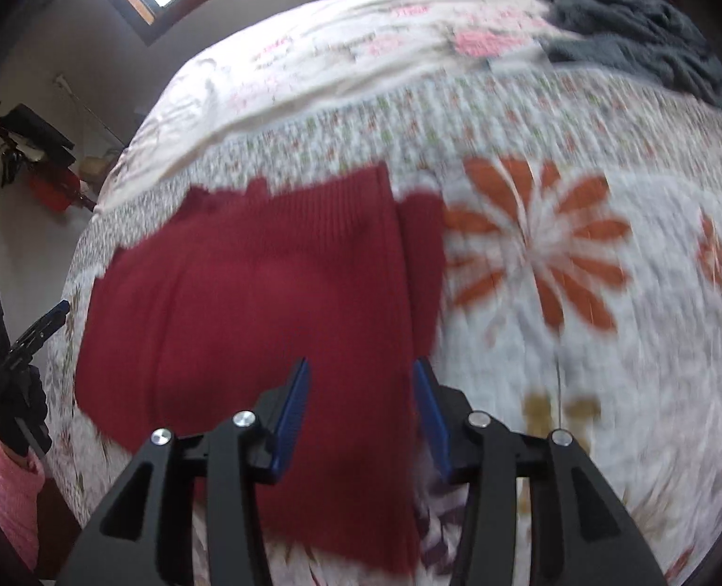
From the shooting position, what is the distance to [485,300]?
0.17m

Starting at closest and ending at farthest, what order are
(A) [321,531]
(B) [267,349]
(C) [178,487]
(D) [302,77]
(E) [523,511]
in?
(C) [178,487], (E) [523,511], (A) [321,531], (B) [267,349], (D) [302,77]

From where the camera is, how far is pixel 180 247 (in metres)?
0.30

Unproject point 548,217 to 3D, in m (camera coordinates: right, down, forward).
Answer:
(0.132, -0.054, 0.166)

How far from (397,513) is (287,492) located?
74mm

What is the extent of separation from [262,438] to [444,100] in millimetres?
325

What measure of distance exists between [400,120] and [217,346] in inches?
11.29

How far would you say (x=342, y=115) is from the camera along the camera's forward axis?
320 millimetres

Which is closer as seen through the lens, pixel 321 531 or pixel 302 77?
pixel 321 531

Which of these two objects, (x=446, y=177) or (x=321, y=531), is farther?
(x=446, y=177)

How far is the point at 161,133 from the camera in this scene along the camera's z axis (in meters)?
0.58

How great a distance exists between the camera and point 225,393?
0.20m

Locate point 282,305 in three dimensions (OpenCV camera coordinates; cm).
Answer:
(-6.1, 1.0, 21.8)

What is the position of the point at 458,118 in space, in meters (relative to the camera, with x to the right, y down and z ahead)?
(0.093, -0.168, 0.228)

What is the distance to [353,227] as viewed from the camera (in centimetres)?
22.1

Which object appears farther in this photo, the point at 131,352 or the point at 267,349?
the point at 131,352

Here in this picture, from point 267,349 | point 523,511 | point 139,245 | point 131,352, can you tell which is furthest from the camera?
point 139,245

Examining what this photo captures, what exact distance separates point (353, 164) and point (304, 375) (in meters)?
0.24

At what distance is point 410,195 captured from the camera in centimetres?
17.8

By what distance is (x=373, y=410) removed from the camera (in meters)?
0.16

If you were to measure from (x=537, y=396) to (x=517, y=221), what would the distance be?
116mm

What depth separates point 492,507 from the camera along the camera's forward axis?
4.5 cm

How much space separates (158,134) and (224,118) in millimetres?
379
